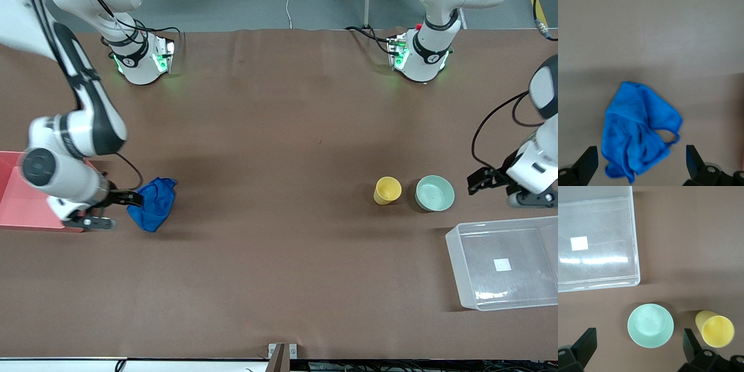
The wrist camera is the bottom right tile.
* **the bowl at (650, 324) left/right of gripper:** Right
* **jaw tip to the cup at (714, 330) distance:** 314 mm
* **TCP to the bowl at (650, 324) along tool axis:** 260 mm
